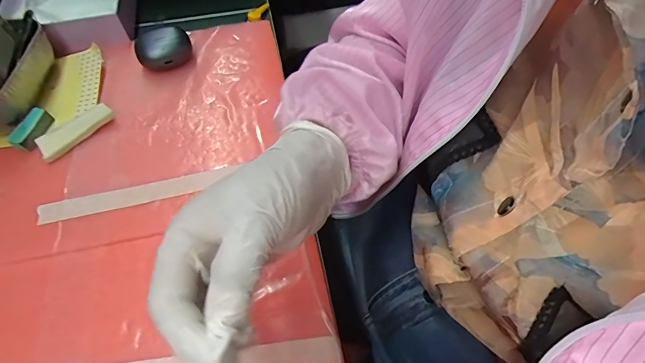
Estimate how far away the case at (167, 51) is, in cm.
40.2
